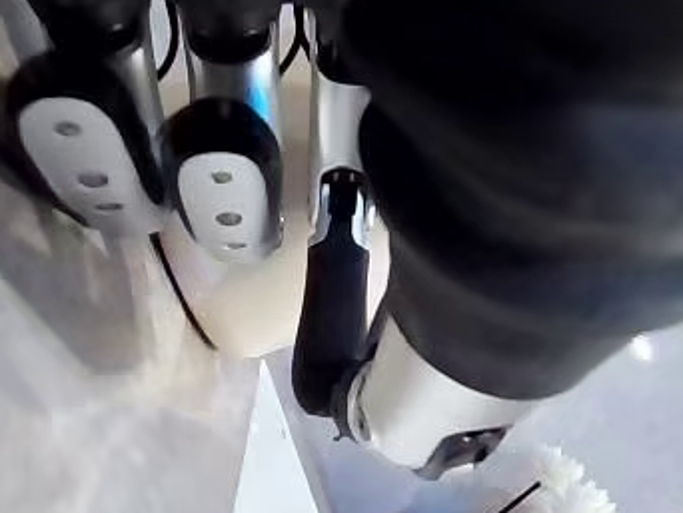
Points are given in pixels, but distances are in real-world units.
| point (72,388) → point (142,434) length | 26 mm. |
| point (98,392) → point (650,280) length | 91 mm. |
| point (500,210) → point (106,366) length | 84 mm. |
